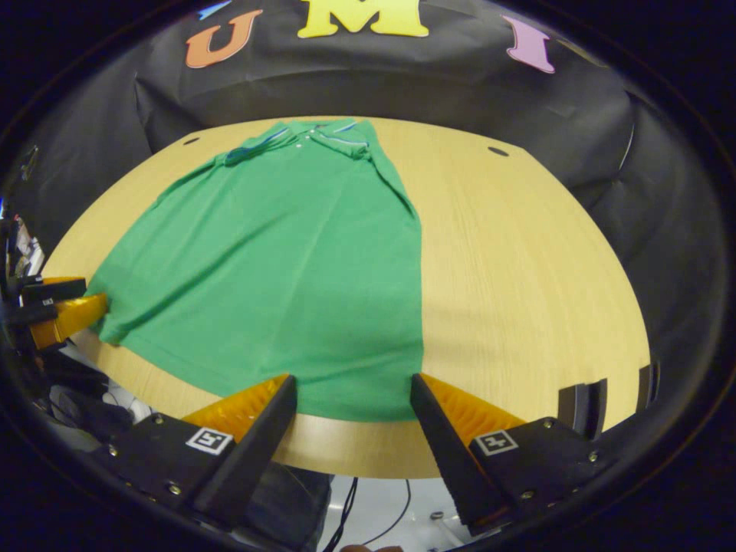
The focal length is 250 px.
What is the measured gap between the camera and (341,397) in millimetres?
133

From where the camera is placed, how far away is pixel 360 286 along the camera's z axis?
0.611 feet

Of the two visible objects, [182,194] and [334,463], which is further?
[182,194]

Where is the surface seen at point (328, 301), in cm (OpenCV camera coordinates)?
(-2.9, 2.1, 17.6)

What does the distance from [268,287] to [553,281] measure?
27.2 cm

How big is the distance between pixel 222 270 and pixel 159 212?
0.632 ft

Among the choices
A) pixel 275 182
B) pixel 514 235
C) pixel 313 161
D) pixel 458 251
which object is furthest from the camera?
pixel 313 161

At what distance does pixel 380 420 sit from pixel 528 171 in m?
0.56

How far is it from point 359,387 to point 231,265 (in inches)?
6.06

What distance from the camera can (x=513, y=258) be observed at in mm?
219

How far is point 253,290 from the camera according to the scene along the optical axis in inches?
6.96

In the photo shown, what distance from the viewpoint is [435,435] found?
0.09 metres

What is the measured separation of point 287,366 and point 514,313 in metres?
0.18

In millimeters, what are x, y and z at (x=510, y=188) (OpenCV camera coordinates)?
(230, -161, 324)

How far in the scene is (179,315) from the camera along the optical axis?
155 millimetres

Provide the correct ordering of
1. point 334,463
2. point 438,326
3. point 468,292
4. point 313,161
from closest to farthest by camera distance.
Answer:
point 334,463
point 438,326
point 468,292
point 313,161

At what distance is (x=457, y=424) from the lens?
3.36 inches

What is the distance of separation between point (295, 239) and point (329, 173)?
0.470 feet

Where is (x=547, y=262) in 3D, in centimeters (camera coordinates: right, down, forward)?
(20.1, -1.8, 22.0)

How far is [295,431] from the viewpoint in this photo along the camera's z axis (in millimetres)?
116

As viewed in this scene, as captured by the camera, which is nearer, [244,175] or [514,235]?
[514,235]

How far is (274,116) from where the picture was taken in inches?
21.96

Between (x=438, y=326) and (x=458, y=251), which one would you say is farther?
(x=458, y=251)
